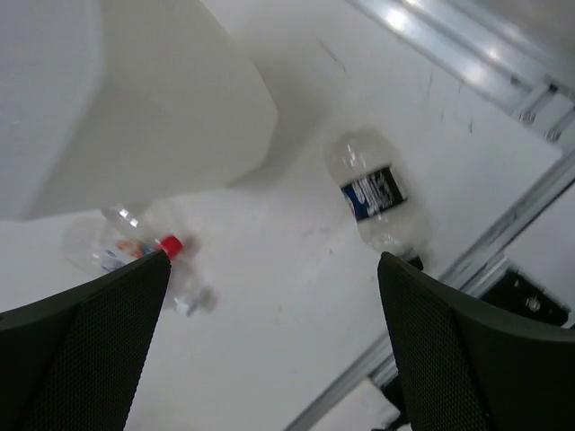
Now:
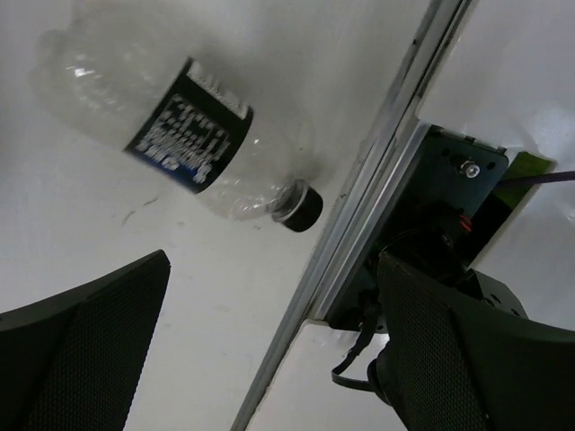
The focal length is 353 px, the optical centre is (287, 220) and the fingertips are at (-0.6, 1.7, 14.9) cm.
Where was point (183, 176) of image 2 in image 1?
[362, 207]
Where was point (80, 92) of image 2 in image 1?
[344, 157]
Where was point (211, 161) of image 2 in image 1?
[380, 206]
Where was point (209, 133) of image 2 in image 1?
[386, 194]
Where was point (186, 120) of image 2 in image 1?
[379, 184]
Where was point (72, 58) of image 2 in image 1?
[348, 144]
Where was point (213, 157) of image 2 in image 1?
[382, 204]
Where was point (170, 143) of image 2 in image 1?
[367, 189]
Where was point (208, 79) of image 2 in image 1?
[395, 175]
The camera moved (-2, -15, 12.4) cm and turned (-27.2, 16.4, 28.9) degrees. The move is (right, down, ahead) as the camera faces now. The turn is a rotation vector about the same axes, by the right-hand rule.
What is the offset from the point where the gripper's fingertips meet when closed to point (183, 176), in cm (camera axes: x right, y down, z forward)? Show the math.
In image 1: (362, 207)
Lens distortion: small
Without the rotation = (362, 207) rotated by (27.2, -16.4, -28.9) degrees = (201, 15)
Disparity in y = 15 - 176 = -161 px
Pixels from centre = 15 - 220 = -205 px
Depth = (focal length · move down - pixels from centre · move ahead) / disparity = (353 · (-15) - (-205) · 12.4) / (-161) = (-5295 - (-2542)) / (-161) = -2753 / (-161) = 17.1 cm
Right of the camera = (x - centre x) · depth / focal length = (183 - 287) · 17.1 / 353 = -5.0 cm
Down from the camera = (y - centre y) · depth / focal length = (176 - 220) · 17.1 / 353 = -2.1 cm
Offset = (right, down, depth) - fingertips = (-5.0, -2.1, 17.1) - (-0.6, 1.7, 14.9) = (-4.4, -3.8, 2.2) cm
Between the fingers? no
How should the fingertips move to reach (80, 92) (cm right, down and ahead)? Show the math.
In image 1: (344, 157)
Lens distortion: small
Without the rotation = (344, 157) rotated by (27.2, -16.4, -28.9) degrees = (148, -42)
Disparity in y = -42 - 92 = -134 px
Pixels from centre = -42 - 220 = -262 px
Depth = (focal length · move down - pixels from centre · move ahead) / disparity = (353 · (-15) - (-262) · 12.4) / (-134) = (-5295 - (-3248.8)) / (-134) = -2046.2 / (-134) = 15.3 cm
Right of the camera ≈ -9.1 cm
Down from the camera ≈ -5.7 cm
Offset = (right, down, depth) - fingertips = (-9.1, -5.7, 15.3) - (-0.6, 1.7, 14.9) = (-8.5, -7.4, 0.4) cm
Between the fingers? no
